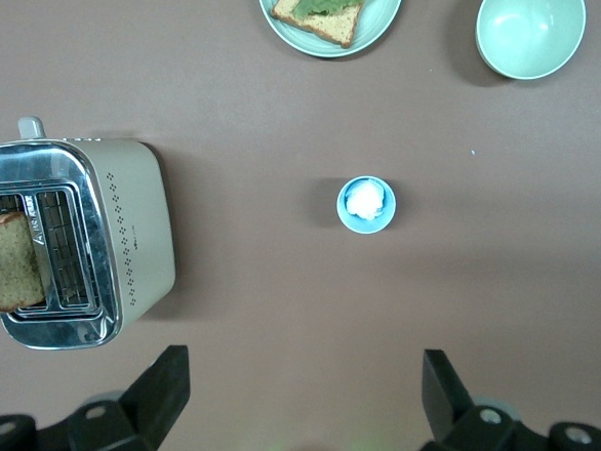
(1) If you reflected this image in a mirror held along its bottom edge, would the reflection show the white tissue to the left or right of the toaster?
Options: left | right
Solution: right
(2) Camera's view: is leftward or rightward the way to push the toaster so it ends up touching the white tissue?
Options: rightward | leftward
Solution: rightward
